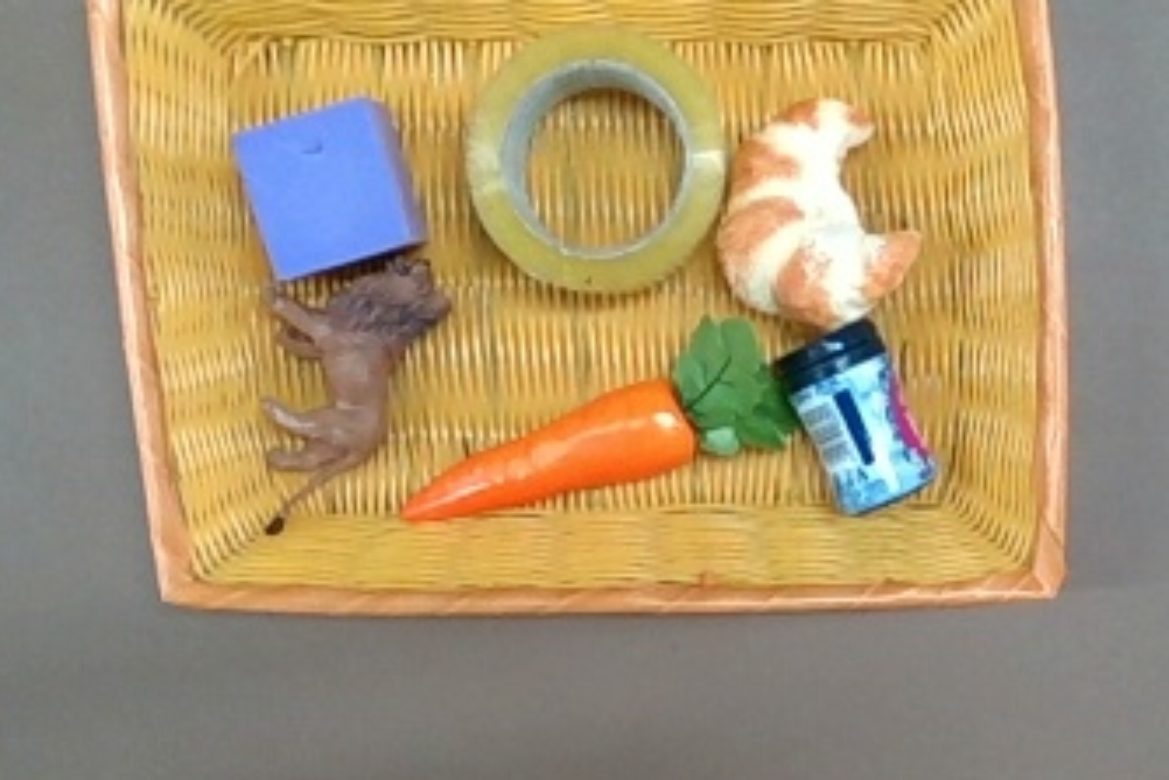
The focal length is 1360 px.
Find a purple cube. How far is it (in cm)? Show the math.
Location: (327, 176)
Opposite edges: (309, 114), (350, 263)
Size in pixels = sqrt((350 - 309)**2 + (263 - 114)**2) = 155 px
Real size ~ 6.2 cm
Distance = focal length * real size / size in pixels = 1360 * 6.2 / 155 = 54.4 cm
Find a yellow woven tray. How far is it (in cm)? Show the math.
Location: (901, 12)
Opposite edges: (116, 271), (1061, 253)
Size in pixels = sqrt((1061 - 116)**2 + (271 - 253)**2) = 945 px
Real size ~ 39.5 cm
Distance = focal length * real size / size in pixels = 1360 * 39.5 / 945 = 56.8 cm
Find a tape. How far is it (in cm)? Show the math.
Location: (589, 57)
Opposite edges: (596, 29), (596, 292)
Size in pixels = 292 - 29 = 263 px
Real size ~ 10.9 cm
Distance = focal length * real size / size in pixels = 1360 * 10.9 / 263 = 56.4 cm
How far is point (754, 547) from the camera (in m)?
0.61
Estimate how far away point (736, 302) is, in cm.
62.9
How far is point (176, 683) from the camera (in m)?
0.65
